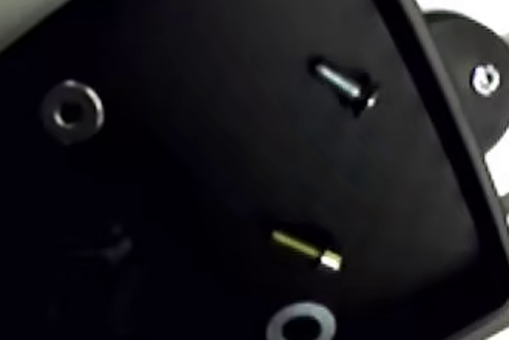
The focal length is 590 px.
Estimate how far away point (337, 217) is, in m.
0.174
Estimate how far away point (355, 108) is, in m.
0.151
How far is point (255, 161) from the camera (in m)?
0.165
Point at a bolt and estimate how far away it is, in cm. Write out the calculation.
Pixel: (358, 90)
Opposite edges: (331, 65), (371, 106)
Span in the image = √((371 - 331)² + (106 - 65)²) = 57 px
True span ≈ 1.5 cm
Depth = focal length × true span / span in the image = 590 × 1.5 / 57 = 15.5 cm
